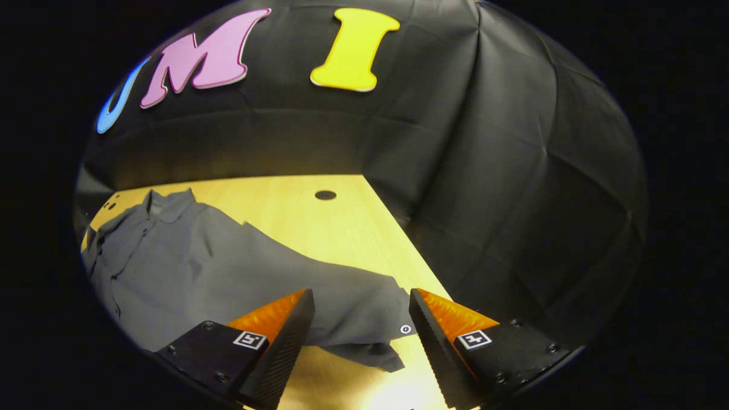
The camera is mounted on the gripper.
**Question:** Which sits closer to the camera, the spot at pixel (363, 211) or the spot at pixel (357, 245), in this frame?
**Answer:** The spot at pixel (357, 245).

